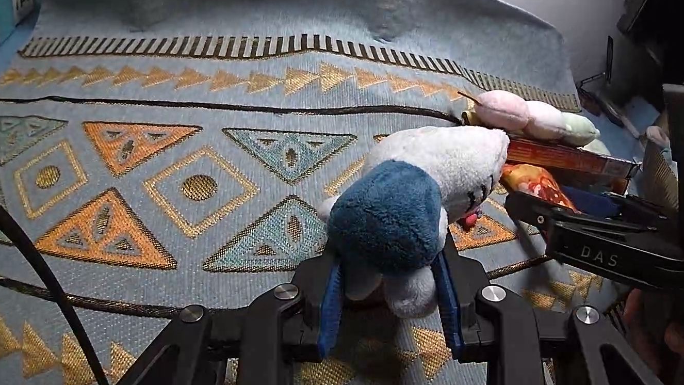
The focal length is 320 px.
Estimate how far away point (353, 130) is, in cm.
21.2
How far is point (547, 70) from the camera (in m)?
0.40
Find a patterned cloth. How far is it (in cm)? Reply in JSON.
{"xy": [166, 166], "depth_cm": 13.8}
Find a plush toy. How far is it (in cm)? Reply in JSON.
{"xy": [427, 178], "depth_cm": 9.9}
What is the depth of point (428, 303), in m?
0.09
